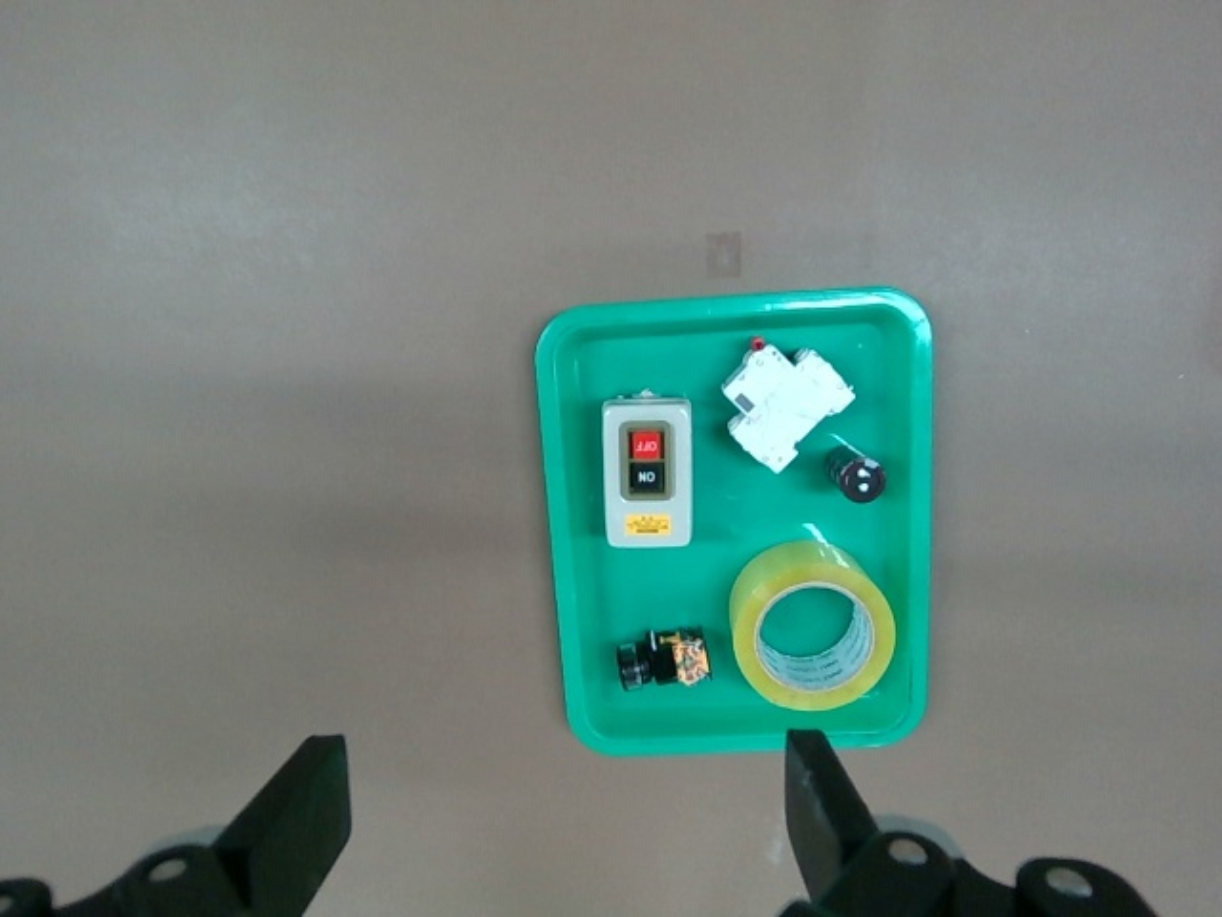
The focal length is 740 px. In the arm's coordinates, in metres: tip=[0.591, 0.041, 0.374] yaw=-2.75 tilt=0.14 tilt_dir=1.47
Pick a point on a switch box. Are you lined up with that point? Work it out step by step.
Switch box: pixel (646, 428)
Going straight down, the gripper lands at: (634, 456)
Gap right in the image ~ 0.008 m
Gap up in the image ~ 0.017 m
Image right, in the arm's axes = (cos(yaw), sin(yaw)) = (cos(-2.75), sin(-2.75)) = (-0.924, -0.382)
Image up, in the arm's axes = (-sin(yaw), cos(yaw)) = (0.382, -0.924)
Move = gap right * image right + gap up * image up = 0.008 * (-0.924, -0.382) + 0.017 * (0.382, -0.924) = (-0.001, -0.019) m
Goal = tip + move = (0.591, 0.041) + (-0.001, -0.019) = (0.590, 0.022) m
Length of the move = sqrt((-0.001)**2 + (-0.019)**2) = 0.019 m
Lined up (within 0.02 m)? 0.019 < 0.02, so yes
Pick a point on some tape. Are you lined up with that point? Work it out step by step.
Tape: pixel (829, 679)
Going straight down, the gripper lands at: (634, 456)
Gap right in the image ~ 0.135 m
Gap up in the image ~ -0.167 m
Image right, in the arm's axes = (cos(yaw), sin(yaw)) = (cos(-2.75), sin(-2.75)) = (-0.924, -0.382)
Image up, in the arm's axes = (-sin(yaw), cos(yaw)) = (0.382, -0.924)
Move = gap right * image right + gap up * image up = 0.135 * (-0.924, -0.382) + (-0.167) * (0.382, -0.924) = (-0.189, 0.103) m
Goal = tip + move = (0.591, 0.041) + (-0.189, 0.103) = (0.402, 0.144) m
Length of the move = sqrt((-0.189)**2 + 0.103**2) = 0.215 m
Lined up (within 0.02 m)? 0.215 >= 0.02, so no
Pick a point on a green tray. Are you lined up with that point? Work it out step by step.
Green tray: pixel (676, 348)
Going straight down, the gripper lands at: (634, 456)
Gap right in the image ~ 0.028 m
Gap up in the image ~ 0.065 m
Image right, in the arm's axes = (cos(yaw), sin(yaw)) = (cos(-2.75), sin(-2.75)) = (-0.924, -0.382)
Image up, in the arm's axes = (-sin(yaw), cos(yaw)) = (0.382, -0.924)
Move = gap right * image right + gap up * image up = 0.028 * (-0.924, -0.382) + 0.065 * (0.382, -0.924) = (-0.001, -0.071) m
Goal = tip + move = (0.591, 0.041) + (-0.001, -0.071) = (0.590, -0.030) m
Length of the move = sqrt((-0.001)**2 + (-0.071)**2) = 0.071 m
Lined up (within 0.02 m)? 0.071 >= 0.02, so no
